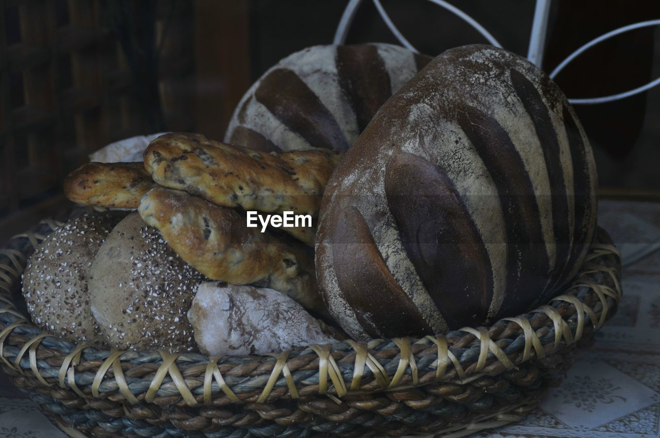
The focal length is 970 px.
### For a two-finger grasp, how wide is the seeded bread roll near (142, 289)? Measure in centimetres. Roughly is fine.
10

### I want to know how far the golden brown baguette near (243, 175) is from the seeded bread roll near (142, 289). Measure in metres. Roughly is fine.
0.12

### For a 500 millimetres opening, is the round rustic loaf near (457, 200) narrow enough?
Yes.

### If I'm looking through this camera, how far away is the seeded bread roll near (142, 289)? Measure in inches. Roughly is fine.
29

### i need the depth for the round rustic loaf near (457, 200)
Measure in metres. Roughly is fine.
0.73

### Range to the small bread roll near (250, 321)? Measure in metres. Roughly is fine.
0.75

